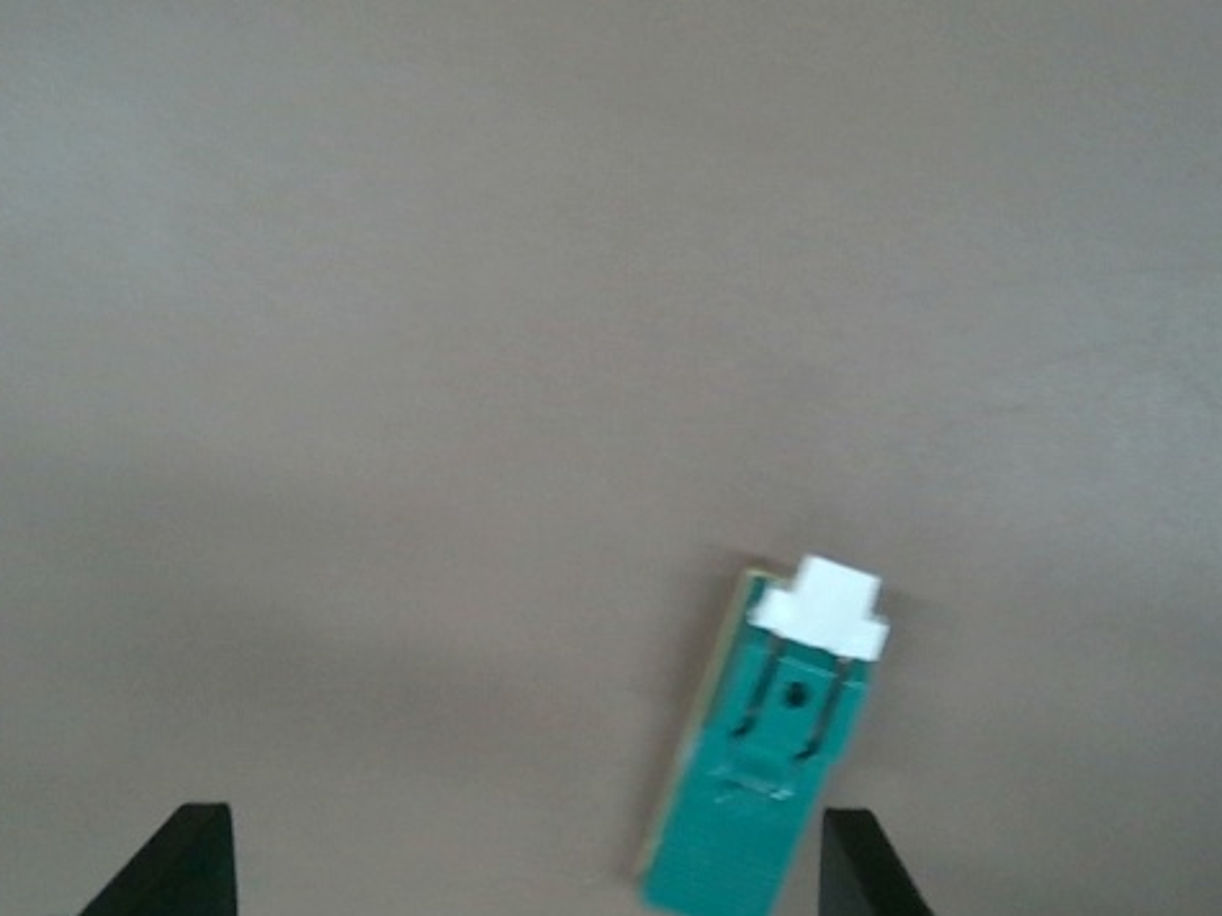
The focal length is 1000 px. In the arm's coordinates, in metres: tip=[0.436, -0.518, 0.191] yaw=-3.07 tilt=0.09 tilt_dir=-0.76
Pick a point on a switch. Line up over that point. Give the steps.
Switch: at (767, 760)
Where the gripper would land: (598, 644)
Error right in the picture: about 0.057 m
Error up in the picture: about -0.032 m
Picture right, in the arm's axes = (cos(yaw), sin(yaw)) = (cos(-3.07), sin(-3.07)) = (-0.997, -0.072)
Picture up, in the arm's axes = (-sin(yaw), cos(yaw)) = (0.072, -0.997)
Move = error right * picture right + error up * picture up = 0.057 * (-0.997, -0.072) + (-0.032) * (0.072, -0.997) = (-0.059, 0.028) m
Goal = tip + move = (0.436, -0.518) + (-0.059, 0.028) = (0.377, -0.490) m
Distance to move = sqrt((-0.059)^2 + 0.028^2) = 0.065 m
Lined up before moving (within 0.02 m)? 0.065 >= 0.02, so no
